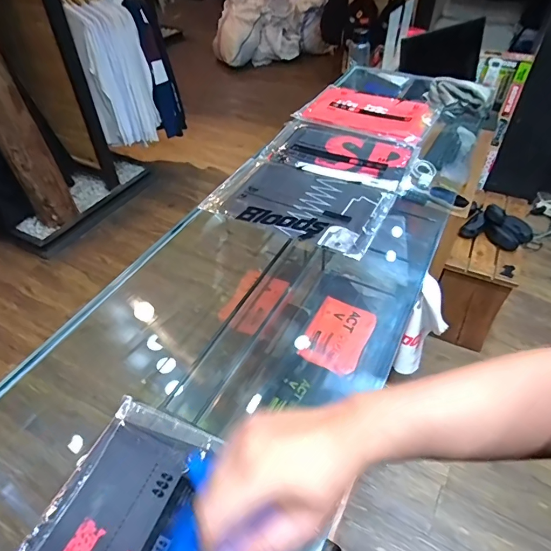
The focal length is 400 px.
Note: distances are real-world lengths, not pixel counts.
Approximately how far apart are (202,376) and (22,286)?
5.165ft

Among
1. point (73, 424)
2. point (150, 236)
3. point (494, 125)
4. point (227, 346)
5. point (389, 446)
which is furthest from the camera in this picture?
point (150, 236)

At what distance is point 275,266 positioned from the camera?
157.2cm

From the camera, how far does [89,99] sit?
2.53m

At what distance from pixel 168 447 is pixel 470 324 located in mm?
1838

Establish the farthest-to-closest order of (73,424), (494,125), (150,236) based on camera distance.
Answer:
1. (150,236)
2. (494,125)
3. (73,424)

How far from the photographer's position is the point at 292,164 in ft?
2.66

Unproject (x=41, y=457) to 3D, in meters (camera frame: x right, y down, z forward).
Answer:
(-0.943, 0.733, 1.629)

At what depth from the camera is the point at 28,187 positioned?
95.72 inches

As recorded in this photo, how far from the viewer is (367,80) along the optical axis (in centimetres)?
138.2

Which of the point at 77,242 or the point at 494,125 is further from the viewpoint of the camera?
the point at 77,242

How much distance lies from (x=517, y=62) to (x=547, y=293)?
123.1 centimetres

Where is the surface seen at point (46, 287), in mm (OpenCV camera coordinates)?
(-1328, 70, 2341)

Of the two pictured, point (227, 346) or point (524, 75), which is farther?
point (524, 75)

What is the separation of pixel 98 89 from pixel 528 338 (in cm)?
279.8

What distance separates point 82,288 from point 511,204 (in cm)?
239.3

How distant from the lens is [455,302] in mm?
1844

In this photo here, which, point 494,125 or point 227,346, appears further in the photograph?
point 494,125

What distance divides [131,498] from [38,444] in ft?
5.28

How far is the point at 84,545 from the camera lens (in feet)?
1.17

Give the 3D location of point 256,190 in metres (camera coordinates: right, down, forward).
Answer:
(-0.035, -0.157, 0.747)

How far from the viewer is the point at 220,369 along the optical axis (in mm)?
1416

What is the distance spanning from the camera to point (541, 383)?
0.36m
